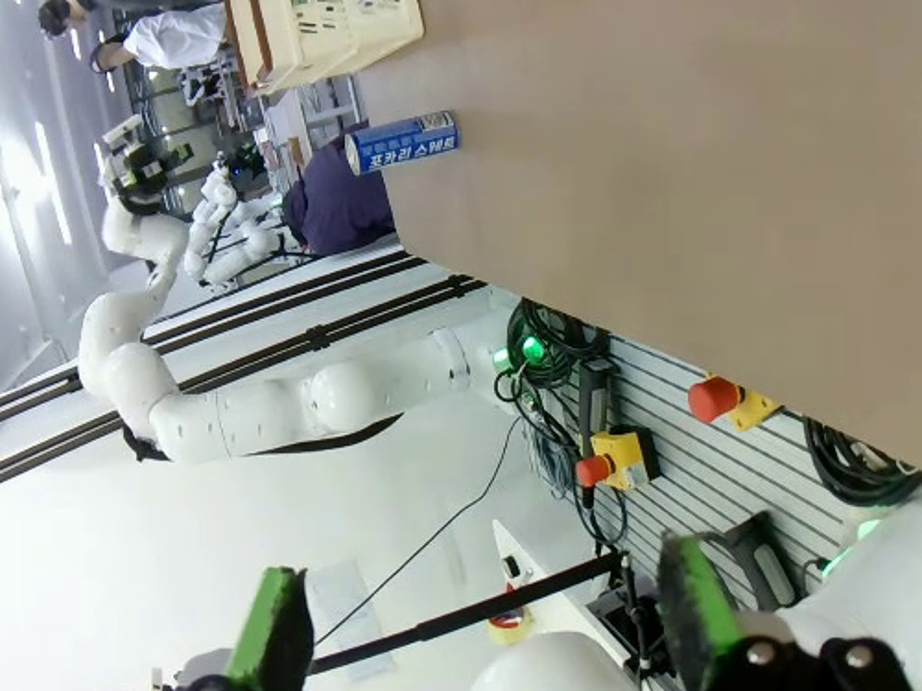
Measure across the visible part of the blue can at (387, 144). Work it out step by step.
Real span ≈ 14.0 cm
Edge pixels: (347, 156), (457, 126)
Apparent span = √((457 - 347)² + (156 - 126)²) = 114 px
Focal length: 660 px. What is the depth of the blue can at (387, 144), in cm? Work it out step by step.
Distance from the camera = focal length × real span / apparent span = 660 × 14.0 / 114 = 81.1 cm
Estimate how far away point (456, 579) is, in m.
1.847
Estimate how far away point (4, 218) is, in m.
3.226
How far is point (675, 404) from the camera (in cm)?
80.4
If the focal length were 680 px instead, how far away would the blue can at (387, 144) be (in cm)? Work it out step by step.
Distance from the camera = focal length × real span / apparent span = 680 × 14.0 / 114 = 83.5 cm
